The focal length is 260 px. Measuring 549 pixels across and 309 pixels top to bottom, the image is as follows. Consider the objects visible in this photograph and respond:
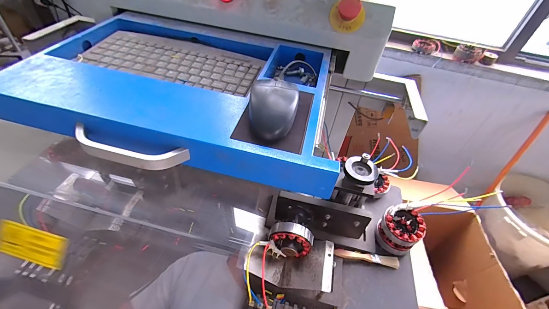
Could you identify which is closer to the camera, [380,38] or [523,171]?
[380,38]

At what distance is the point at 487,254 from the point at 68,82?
131.5cm

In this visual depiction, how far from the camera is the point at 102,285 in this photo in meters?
0.541

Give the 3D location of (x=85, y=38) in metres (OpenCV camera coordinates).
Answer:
(-0.318, -0.195, 0.433)

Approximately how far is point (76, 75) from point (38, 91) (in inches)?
1.85

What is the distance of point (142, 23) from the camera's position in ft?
1.560

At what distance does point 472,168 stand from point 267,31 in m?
1.399

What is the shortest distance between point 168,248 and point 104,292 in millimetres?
144

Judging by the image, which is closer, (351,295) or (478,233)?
(351,295)

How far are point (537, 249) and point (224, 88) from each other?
140.5 centimetres

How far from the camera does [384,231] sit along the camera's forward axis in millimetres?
595

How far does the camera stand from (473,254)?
1.019 m

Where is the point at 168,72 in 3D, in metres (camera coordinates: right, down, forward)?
(-0.165, -0.128, 0.403)

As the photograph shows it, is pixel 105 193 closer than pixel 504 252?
Yes

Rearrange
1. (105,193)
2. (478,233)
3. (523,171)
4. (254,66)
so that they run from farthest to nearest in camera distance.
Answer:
1. (523,171)
2. (478,233)
3. (105,193)
4. (254,66)

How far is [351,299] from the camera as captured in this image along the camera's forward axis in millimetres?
524

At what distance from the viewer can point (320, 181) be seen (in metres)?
0.283

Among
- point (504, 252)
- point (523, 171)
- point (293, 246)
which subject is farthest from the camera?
point (523, 171)

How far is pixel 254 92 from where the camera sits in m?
0.301

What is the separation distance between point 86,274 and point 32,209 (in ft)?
0.542

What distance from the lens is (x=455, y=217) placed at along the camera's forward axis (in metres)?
1.118

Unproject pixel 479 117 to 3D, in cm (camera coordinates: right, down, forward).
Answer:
(94.6, -17.1, 118.8)

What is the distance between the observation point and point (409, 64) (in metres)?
1.122
